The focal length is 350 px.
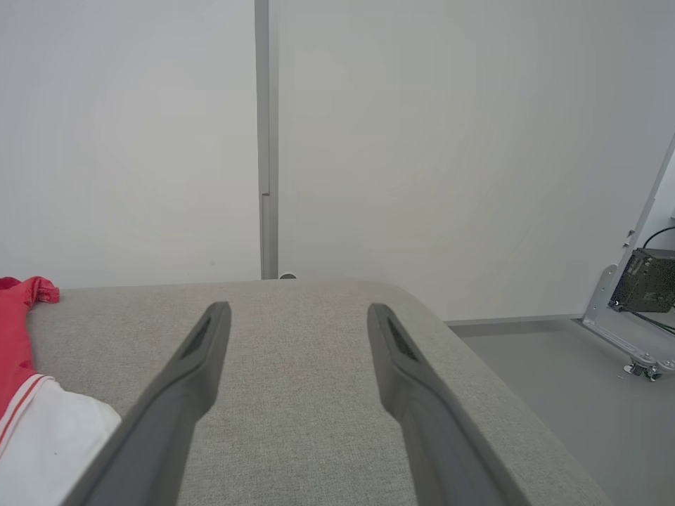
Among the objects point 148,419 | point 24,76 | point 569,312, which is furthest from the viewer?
point 569,312

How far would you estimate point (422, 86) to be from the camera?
2.041 ft

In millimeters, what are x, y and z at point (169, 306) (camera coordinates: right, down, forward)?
(-194, 62, 378)

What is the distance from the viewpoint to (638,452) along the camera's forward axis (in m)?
0.673

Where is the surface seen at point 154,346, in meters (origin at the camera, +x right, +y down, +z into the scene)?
(-0.177, 0.091, 0.314)

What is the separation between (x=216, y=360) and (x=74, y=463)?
19.3 cm

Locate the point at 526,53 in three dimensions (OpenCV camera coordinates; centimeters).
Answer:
(33.6, -35.6, 64.4)

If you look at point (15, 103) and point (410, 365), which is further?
point (15, 103)

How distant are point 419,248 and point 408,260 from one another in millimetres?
34

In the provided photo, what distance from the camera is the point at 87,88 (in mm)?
479

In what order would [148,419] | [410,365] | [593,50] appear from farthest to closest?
[593,50], [410,365], [148,419]

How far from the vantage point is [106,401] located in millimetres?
248

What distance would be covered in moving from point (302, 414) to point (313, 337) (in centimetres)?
9.3

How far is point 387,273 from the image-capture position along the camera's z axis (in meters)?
0.767

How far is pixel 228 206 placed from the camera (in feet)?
2.001

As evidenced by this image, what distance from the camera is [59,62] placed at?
0.456 m

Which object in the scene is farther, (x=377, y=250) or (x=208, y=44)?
(x=377, y=250)

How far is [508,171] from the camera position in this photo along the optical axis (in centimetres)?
73.7

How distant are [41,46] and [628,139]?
1104 mm

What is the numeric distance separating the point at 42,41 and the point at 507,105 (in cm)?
78.4

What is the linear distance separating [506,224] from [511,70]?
0.306 m

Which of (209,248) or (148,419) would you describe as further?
(209,248)

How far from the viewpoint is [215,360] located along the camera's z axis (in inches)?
3.07
